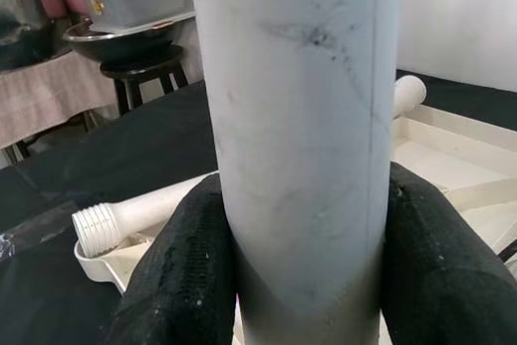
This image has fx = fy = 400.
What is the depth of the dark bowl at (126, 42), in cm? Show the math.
Physical span ≈ 24.3 cm
Opposite edges: (68, 42), (170, 43)
Apparent span = sqrt((170 - 68)^2 + (43 - 42)^2) = 102 px
Distance from the camera = focal length * physical span / apparent span = 400 * 24.3 / 102 = 95.3 cm
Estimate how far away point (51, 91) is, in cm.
106.7
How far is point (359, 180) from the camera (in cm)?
6.2
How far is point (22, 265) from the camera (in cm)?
42.7
